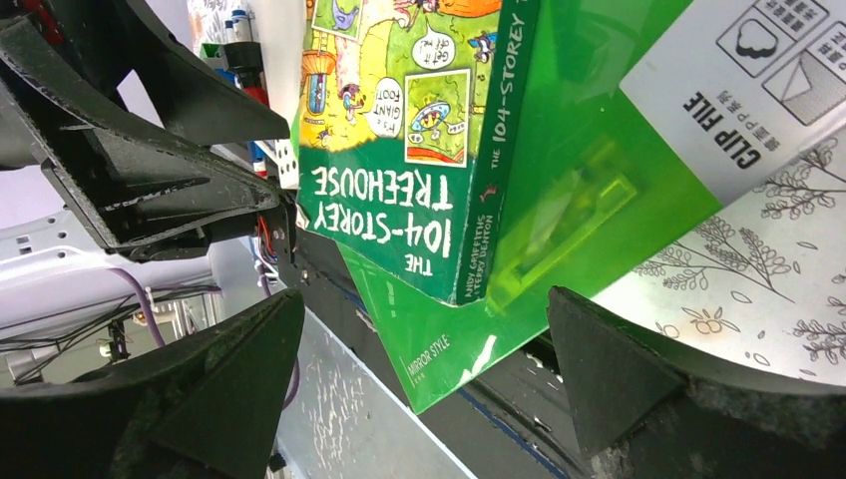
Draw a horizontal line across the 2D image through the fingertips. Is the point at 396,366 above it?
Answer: no
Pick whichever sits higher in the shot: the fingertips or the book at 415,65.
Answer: the book at 415,65
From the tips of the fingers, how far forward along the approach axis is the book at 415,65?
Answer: 9.8 cm
